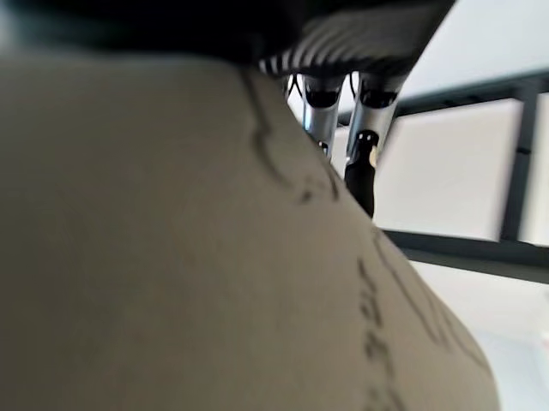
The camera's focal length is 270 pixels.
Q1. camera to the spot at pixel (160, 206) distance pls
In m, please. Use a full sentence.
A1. In this image, the depth of the spot at pixel (160, 206) is roughly 0.044 m.

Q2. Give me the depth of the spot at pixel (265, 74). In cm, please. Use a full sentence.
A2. Looking through the camera, the spot at pixel (265, 74) is about 6.4 cm away.

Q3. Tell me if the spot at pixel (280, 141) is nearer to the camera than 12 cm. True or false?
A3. True

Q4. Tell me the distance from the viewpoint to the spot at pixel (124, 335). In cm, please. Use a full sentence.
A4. From the viewpoint of this photo, the spot at pixel (124, 335) is 3.5 cm away.

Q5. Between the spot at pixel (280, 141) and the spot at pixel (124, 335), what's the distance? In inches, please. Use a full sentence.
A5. The estimated distance from the spot at pixel (124, 335) to the spot at pixel (280, 141) is 1.8 in.

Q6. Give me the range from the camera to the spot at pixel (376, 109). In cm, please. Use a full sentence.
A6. Looking through the camera, the spot at pixel (376, 109) is about 11.0 cm away.

